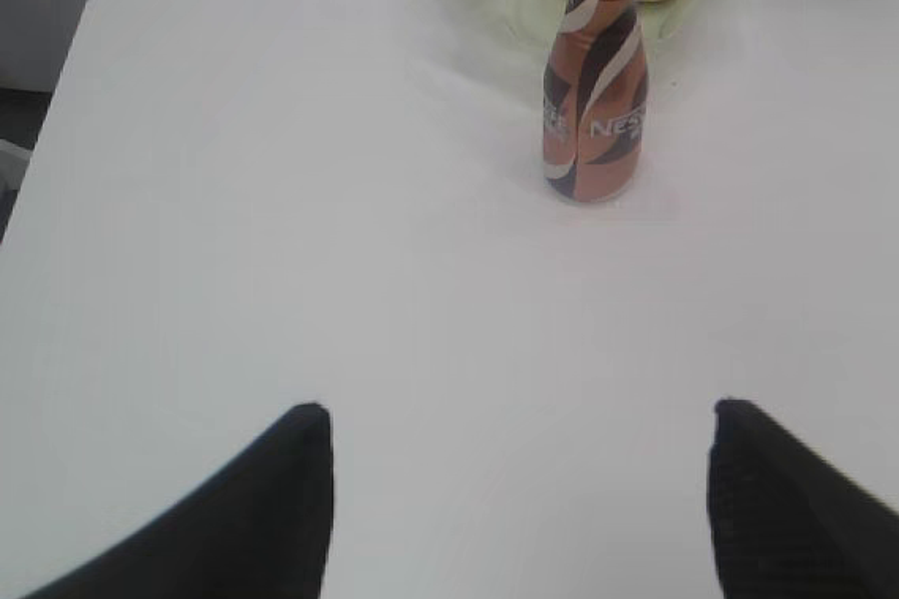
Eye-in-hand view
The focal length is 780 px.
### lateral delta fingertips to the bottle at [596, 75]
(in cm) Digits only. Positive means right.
4.1

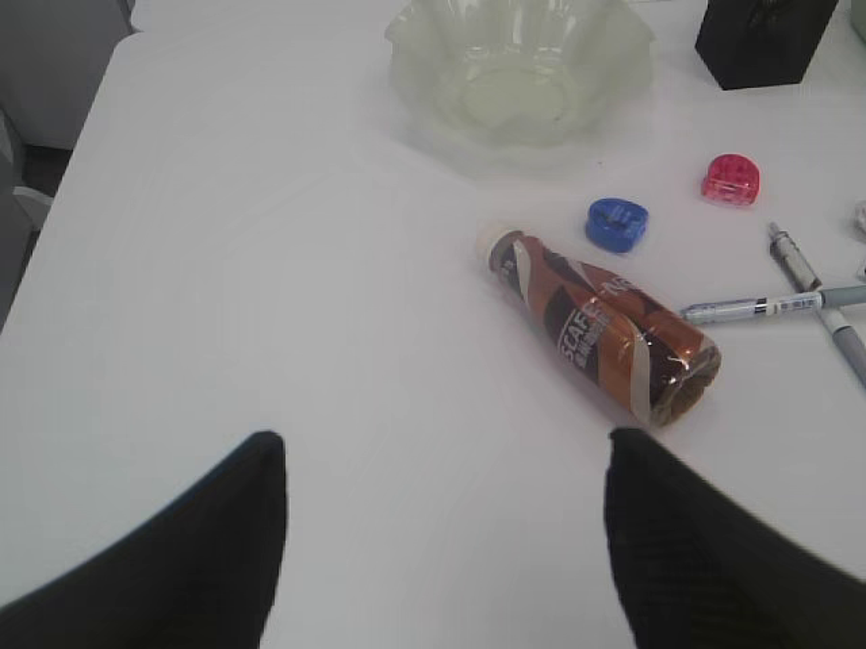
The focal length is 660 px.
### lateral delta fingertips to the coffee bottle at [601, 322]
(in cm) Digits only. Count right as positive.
8.8

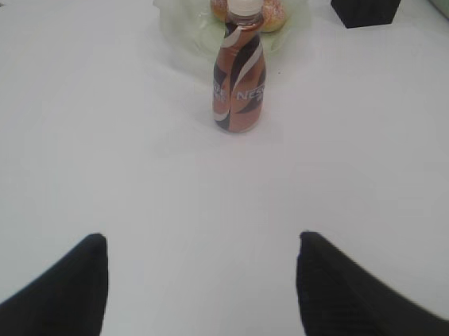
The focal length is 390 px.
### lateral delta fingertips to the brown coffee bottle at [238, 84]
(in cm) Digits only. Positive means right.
4.0

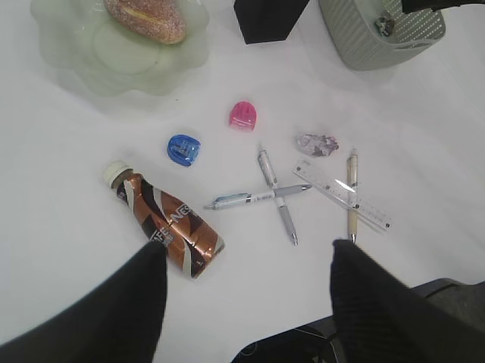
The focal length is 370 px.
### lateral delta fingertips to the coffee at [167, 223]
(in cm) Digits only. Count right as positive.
-8.9

